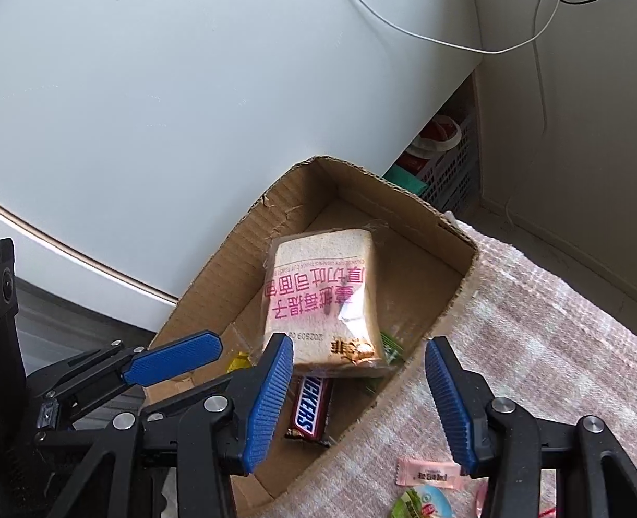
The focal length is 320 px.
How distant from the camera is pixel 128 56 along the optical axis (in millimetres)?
169

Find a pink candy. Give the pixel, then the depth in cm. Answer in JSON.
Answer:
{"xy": [428, 472], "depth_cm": 17.5}

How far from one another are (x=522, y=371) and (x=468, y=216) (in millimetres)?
814

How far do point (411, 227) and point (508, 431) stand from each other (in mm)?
188

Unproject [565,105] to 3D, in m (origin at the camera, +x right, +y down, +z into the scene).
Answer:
(0.413, -0.270, 0.382)

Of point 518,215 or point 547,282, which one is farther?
point 518,215

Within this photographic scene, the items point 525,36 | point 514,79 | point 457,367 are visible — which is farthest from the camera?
point 514,79

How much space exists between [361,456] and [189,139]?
0.939ft

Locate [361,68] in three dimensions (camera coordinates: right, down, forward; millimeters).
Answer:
(44, -217, 317)

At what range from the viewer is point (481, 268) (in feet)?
0.715

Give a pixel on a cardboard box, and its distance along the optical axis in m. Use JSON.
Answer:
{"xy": [229, 266], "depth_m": 0.272}

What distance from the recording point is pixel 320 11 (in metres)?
0.244

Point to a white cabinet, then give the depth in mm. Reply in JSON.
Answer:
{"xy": [146, 88], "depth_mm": 194}

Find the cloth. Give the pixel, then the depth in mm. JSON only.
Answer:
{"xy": [589, 328], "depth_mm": 163}

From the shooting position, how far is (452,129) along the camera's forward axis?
555mm

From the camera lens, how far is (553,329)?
0.177 metres

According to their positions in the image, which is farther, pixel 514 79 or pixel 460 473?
pixel 514 79

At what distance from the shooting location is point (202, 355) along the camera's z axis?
0.165 meters

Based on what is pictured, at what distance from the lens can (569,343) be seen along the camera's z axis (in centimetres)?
16.7

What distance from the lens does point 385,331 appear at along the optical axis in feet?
0.754

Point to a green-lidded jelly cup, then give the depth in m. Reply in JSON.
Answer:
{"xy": [420, 514], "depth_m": 0.154}

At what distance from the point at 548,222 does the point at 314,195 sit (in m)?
0.712
